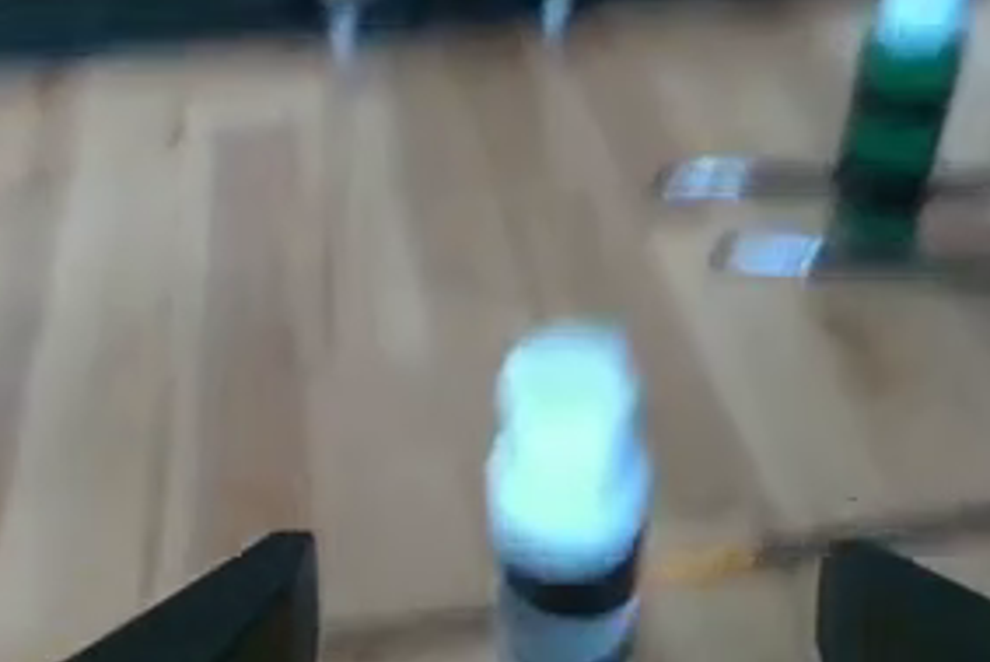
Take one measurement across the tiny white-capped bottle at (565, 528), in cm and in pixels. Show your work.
Actual size ≈ 3.2 cm
Edge pixels: (491, 528), (645, 528)
Size in the image = 645 − 491 = 154 px
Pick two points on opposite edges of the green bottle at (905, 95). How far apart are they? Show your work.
Actual size ≈ 3.1 cm
Edge pixels: (854, 82), (945, 105)
Size in the image = √((945 − 854)² + (105 − 82)²) = 94 px
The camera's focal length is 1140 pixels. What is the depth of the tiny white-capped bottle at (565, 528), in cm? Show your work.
Depth = focal length × actual size / size in the image = 1140 × 3.2 / 154 = 23.7 cm
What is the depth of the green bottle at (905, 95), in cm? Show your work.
Depth = focal length × actual size / size in the image = 1140 × 3.1 / 94 = 37.6 cm
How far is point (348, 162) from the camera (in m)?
0.48
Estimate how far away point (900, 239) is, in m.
0.41
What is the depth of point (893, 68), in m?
0.37
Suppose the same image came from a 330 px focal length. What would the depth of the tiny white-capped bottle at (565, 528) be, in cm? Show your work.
Depth = focal length × actual size / size in the image = 330 × 3.2 / 154 = 6.9 cm
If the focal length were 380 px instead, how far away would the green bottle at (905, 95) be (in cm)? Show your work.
Depth = focal length × actual size / size in the image = 380 × 3.1 / 94 = 12.5 cm
